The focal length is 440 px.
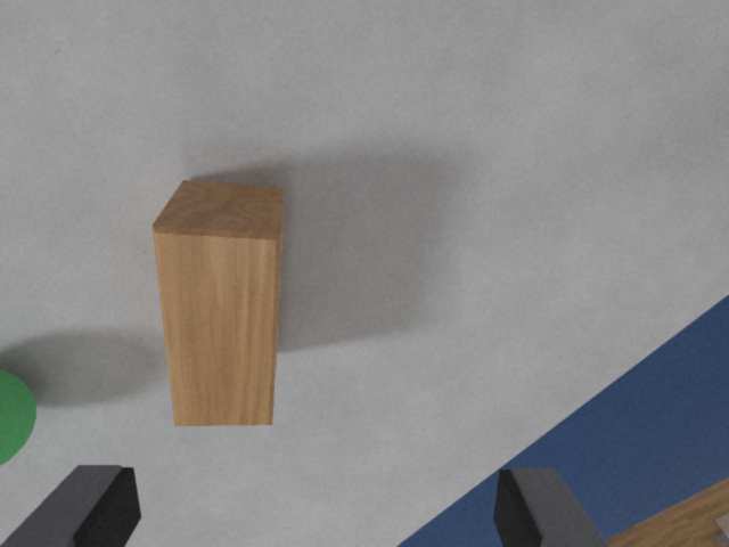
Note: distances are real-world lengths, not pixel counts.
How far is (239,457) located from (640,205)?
0.764 ft

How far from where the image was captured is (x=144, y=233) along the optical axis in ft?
0.547

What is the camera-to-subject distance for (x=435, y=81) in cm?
15.3

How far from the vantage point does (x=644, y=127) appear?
0.172 metres

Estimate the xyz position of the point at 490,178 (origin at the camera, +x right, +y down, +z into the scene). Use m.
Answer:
(0.050, -0.038, 0.174)

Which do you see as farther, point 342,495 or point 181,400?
point 342,495

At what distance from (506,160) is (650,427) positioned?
0.215 meters

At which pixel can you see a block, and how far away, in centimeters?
[220, 300], 13.7 centimeters

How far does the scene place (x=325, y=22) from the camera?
14.0cm

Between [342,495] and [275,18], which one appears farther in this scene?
[342,495]

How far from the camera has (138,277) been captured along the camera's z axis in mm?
176

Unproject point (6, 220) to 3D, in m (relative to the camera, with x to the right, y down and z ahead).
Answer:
(-0.129, -0.019, 0.158)

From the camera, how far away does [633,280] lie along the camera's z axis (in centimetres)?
21.1

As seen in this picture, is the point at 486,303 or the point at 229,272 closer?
the point at 229,272

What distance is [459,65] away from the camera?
0.151 metres

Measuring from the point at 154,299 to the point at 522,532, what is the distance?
0.163 m

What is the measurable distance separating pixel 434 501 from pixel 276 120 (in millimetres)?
252

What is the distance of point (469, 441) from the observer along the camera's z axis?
10.12 inches
